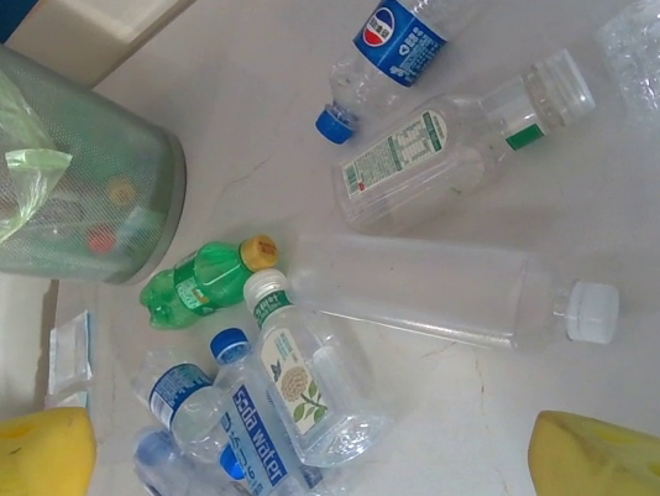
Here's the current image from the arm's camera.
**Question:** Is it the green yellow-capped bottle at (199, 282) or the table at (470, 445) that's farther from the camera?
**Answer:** the green yellow-capped bottle

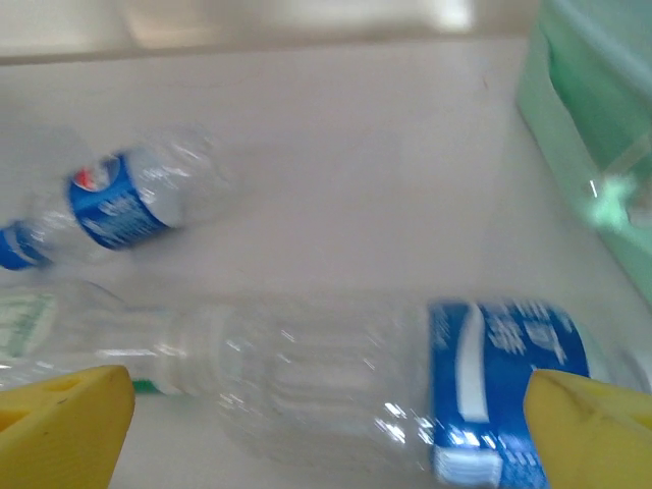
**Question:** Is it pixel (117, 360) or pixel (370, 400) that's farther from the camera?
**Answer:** pixel (117, 360)

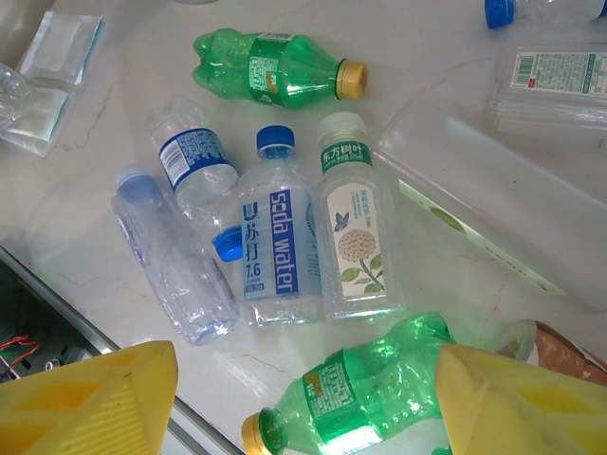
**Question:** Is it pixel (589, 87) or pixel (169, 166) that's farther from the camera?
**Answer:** pixel (169, 166)

